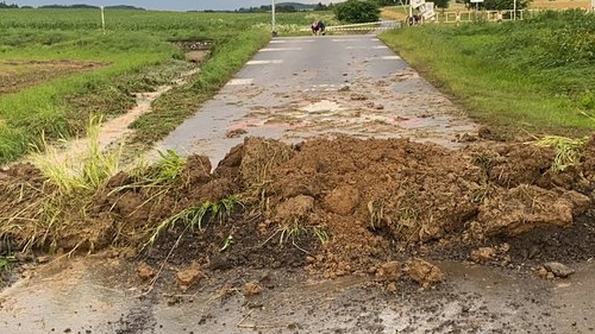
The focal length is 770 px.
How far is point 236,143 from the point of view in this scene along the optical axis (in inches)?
435

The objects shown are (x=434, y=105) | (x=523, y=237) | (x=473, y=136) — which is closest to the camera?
(x=523, y=237)

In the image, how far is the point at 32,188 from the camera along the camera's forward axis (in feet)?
24.0

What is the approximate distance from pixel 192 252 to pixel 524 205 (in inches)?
106

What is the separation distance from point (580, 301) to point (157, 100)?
12.7 m

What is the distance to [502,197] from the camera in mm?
6329

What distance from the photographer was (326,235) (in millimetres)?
6186

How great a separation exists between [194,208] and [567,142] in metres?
3.48

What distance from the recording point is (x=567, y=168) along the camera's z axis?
673 centimetres

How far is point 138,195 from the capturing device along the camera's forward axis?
692 centimetres

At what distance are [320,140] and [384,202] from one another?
1401 millimetres

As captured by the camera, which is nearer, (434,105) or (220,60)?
(434,105)

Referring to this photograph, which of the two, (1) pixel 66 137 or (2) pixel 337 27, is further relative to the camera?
(2) pixel 337 27

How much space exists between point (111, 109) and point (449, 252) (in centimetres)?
1048

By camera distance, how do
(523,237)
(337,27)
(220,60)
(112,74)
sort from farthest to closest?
1. (337,27)
2. (220,60)
3. (112,74)
4. (523,237)

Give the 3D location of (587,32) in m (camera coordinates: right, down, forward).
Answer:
(7.48, -3.48, 19.78)

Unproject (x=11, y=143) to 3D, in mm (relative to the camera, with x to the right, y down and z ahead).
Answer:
(-3883, -325, 10395)

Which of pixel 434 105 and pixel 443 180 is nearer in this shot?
pixel 443 180

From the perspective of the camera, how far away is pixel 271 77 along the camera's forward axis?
2100 centimetres

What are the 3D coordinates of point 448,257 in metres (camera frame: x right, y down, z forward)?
(1.16, 0.70, 6.00)

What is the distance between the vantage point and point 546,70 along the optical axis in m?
17.2

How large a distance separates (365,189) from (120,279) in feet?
7.10

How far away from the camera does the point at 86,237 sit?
6.56 m
